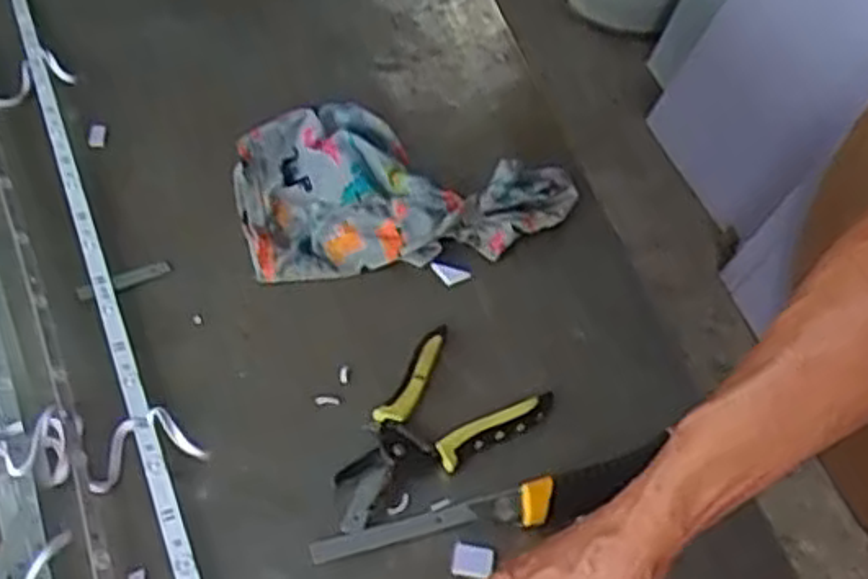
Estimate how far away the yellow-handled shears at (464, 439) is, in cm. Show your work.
Edges: (340, 530), (551, 392)
Physical size parallel to the image plane ≈ 17.8 cm
Size in the image = √((551 − 340)² + (530 − 392)²) = 252 px
Focal length ≈ 960 px
Distance = focal length × physical size / size in the image = 960 × 17.8 / 252 = 67.8 cm
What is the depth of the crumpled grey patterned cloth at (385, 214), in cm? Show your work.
Edges: (237, 214), (570, 177)
Physical size parallel to the image plane ≈ 29.8 cm
Size in the image = √((570 − 237)² + (214 − 177)²) = 335 px
Distance = focal length × physical size / size in the image = 960 × 29.8 / 335 = 85.4 cm
